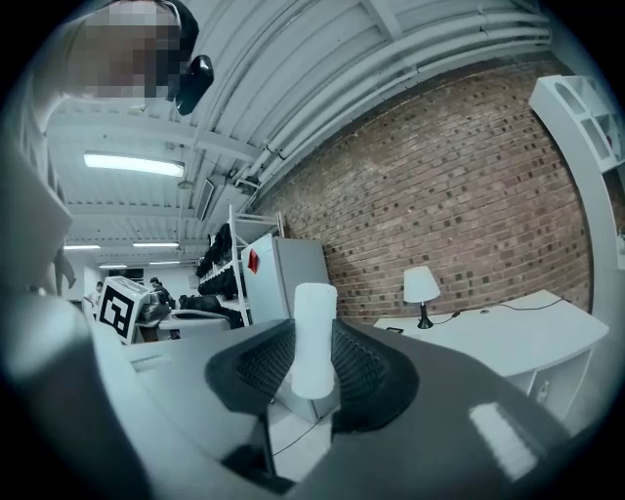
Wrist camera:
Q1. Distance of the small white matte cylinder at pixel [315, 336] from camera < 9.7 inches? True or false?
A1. true

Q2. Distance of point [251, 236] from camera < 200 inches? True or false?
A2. true

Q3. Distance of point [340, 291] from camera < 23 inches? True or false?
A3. false

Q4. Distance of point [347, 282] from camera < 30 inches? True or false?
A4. false

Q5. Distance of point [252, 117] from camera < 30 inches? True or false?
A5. false

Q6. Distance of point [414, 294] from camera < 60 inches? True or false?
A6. true

